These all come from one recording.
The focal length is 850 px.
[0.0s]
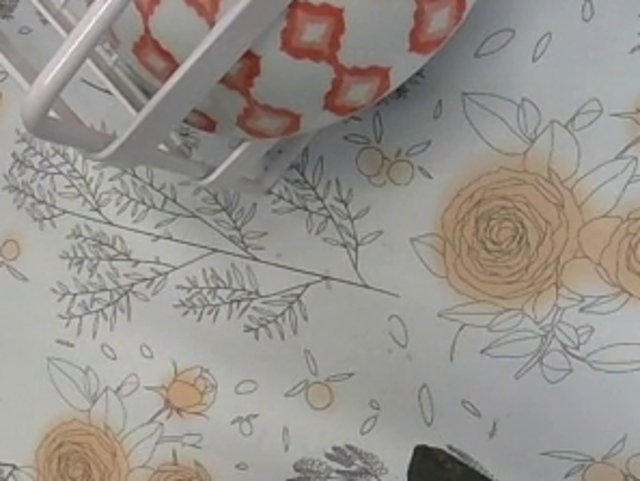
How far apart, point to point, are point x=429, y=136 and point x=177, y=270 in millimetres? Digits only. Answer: 95
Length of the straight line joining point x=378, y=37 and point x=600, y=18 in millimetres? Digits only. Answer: 93
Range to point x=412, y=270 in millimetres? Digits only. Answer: 273
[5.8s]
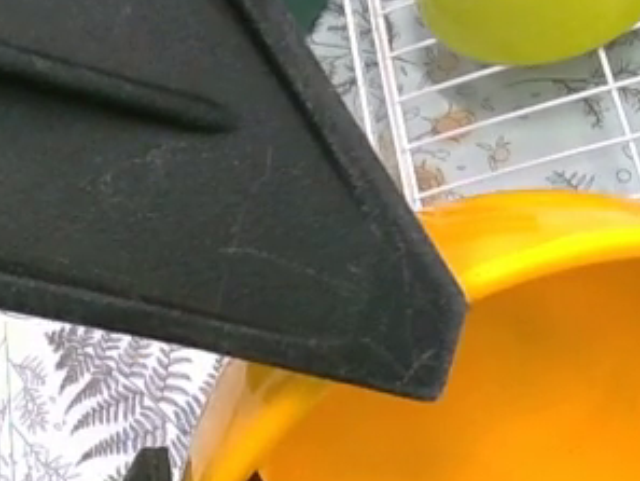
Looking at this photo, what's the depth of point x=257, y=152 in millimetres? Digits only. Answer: 90
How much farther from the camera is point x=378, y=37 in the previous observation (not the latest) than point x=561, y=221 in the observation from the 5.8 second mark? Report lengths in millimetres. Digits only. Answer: 87
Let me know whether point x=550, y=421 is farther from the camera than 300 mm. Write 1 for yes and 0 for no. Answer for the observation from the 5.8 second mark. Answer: 0
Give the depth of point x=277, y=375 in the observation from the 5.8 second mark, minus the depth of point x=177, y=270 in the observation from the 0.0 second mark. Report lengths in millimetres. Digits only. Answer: -186
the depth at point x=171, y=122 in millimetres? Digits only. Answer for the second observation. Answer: 89
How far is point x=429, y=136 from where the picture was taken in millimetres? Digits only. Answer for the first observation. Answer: 275
